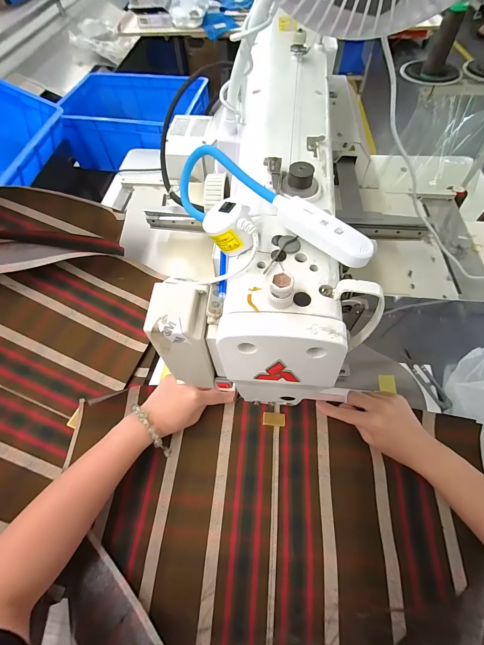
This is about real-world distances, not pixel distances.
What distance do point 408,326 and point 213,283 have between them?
0.42 meters

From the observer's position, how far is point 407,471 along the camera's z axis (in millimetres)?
370

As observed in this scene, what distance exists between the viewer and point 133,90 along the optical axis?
1167mm

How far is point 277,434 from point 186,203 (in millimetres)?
318

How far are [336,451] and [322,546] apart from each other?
10.8 centimetres

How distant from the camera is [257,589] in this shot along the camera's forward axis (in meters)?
0.32

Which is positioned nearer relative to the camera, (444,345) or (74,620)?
(74,620)

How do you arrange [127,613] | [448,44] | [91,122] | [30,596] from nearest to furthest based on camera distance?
1. [30,596]
2. [127,613]
3. [448,44]
4. [91,122]

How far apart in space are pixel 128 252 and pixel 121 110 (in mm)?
993

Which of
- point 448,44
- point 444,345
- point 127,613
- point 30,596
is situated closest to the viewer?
point 30,596

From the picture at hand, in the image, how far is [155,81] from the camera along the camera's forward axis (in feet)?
3.79

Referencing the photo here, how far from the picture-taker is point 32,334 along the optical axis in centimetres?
43.5

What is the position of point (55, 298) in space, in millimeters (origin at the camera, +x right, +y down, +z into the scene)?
(-307, -39, 465)

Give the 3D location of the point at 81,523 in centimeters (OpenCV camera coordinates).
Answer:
(-17.5, 21.8, 30.7)

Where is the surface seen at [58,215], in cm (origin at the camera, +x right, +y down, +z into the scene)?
(-34.9, -20.4, 53.7)

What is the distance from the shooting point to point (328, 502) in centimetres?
35.8

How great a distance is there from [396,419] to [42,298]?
21.76 inches

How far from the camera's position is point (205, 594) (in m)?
0.32

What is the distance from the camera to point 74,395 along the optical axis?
1.392ft

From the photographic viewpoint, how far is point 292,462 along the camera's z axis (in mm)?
382

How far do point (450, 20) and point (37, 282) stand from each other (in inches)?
36.39

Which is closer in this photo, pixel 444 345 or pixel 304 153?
pixel 304 153

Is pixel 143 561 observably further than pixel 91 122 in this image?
No
